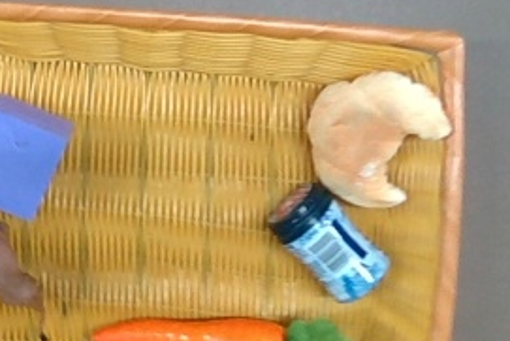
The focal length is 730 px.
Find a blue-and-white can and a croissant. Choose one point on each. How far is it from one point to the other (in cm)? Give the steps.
Blue-and-white can: pixel (328, 240), depth ≈ 50.1 cm
Croissant: pixel (375, 134), depth ≈ 48.2 cm
Offset in the image plane ≈ 7.7 cm
Depth offset = 50.1 − 48.2 = 1.9 cm
Straight-line distance = √(offset in the image plane² + depth offset²) = √(7.7² + 1.9²) = 7.9 cm
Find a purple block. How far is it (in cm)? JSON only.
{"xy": [14, 159], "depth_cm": 47.7}
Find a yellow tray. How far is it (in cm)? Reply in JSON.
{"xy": [155, 21], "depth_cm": 46.5}
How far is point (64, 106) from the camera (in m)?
0.533
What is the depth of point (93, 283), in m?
0.548
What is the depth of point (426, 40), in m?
0.470
